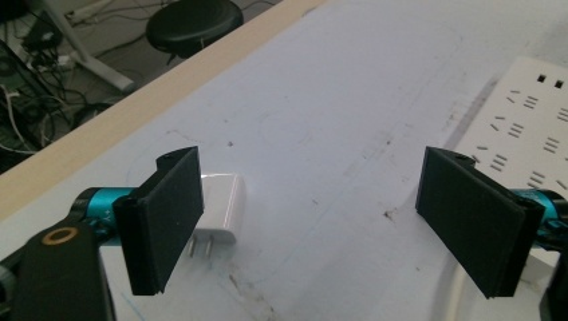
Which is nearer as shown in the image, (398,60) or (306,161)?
(306,161)

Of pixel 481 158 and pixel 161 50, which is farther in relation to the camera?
pixel 161 50

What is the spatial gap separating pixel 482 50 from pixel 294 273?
35.4 centimetres

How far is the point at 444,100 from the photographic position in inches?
11.99

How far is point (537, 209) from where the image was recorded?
6.2 cm

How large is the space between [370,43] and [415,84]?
92mm

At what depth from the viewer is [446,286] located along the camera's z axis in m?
0.196

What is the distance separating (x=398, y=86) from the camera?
0.322 metres

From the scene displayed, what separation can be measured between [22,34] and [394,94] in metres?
2.283

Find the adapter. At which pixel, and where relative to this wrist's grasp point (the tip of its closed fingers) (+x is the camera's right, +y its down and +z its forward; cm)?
(221, 206), offset (-5.5, 2.6, 9.8)

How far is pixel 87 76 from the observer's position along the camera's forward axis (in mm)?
1491

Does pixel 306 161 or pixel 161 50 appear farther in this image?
pixel 161 50

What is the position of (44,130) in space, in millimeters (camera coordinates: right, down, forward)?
(-1011, -128, 1217)

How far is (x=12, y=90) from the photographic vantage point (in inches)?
45.33

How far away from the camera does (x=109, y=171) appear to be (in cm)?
27.2

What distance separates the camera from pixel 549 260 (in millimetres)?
177

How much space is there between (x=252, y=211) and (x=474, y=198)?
181 mm

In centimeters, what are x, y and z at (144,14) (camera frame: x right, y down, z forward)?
(-90.0, -94.3, 185.1)
